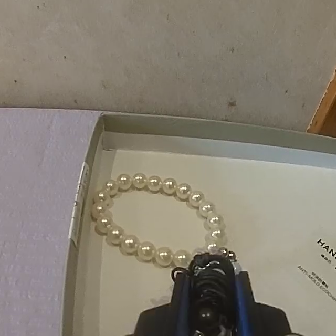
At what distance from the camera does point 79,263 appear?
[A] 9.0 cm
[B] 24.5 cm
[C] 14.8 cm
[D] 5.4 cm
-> [C] 14.8 cm
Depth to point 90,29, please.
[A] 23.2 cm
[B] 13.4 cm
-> [A] 23.2 cm
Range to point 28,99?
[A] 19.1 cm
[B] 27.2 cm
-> [B] 27.2 cm
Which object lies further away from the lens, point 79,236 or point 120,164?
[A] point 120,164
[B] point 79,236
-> [A] point 120,164
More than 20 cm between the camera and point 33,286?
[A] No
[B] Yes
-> [A] No
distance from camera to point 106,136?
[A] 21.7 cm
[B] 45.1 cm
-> [A] 21.7 cm
